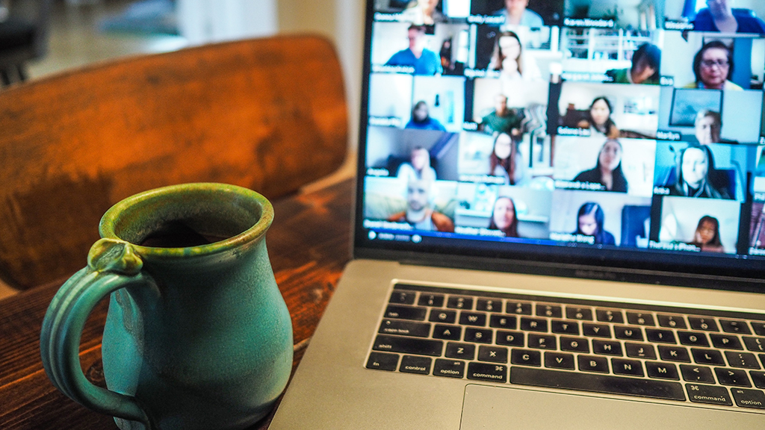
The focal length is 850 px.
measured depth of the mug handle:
368 mm
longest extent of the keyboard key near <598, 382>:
95 mm
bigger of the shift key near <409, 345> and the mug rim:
the mug rim
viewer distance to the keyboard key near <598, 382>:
463 mm
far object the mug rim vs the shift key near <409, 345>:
the shift key
